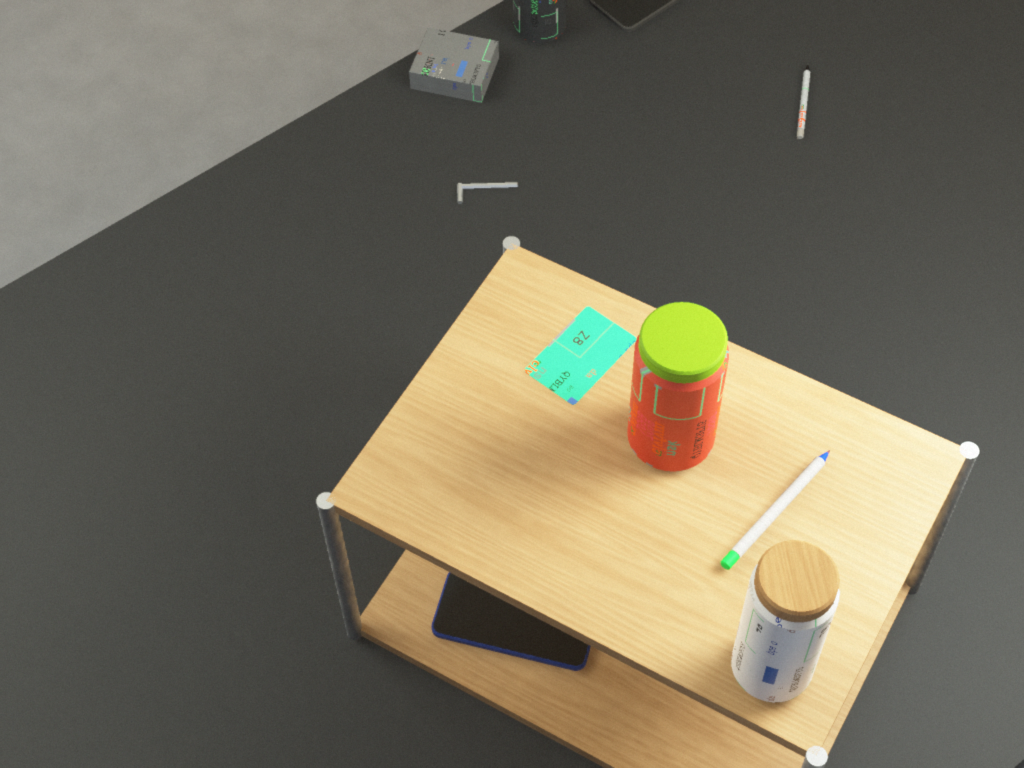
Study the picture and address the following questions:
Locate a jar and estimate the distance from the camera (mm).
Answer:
(677, 386), 1232 mm

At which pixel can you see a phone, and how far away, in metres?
[502,627], 1.517 metres

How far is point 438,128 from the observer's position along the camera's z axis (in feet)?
6.123

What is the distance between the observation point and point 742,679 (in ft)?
4.014

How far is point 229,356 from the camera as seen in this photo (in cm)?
170.6

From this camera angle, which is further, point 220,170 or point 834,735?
point 220,170

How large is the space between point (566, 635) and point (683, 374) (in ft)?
1.253

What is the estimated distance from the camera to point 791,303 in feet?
5.682

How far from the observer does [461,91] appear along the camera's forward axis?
187.8 centimetres

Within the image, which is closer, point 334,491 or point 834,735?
point 334,491

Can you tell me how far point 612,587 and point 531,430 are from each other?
0.153 meters

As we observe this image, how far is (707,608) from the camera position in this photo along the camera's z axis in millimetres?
1274

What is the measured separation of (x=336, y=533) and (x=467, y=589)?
213 mm

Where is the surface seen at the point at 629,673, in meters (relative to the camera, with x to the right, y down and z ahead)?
(0.105, 0.258, 1.501)

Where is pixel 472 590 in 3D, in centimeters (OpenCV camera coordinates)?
(-3.6, 18.9, 153.8)

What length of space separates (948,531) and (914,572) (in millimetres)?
90

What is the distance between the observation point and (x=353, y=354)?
5.595ft

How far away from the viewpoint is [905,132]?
6.083ft

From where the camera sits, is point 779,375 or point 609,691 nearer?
point 779,375
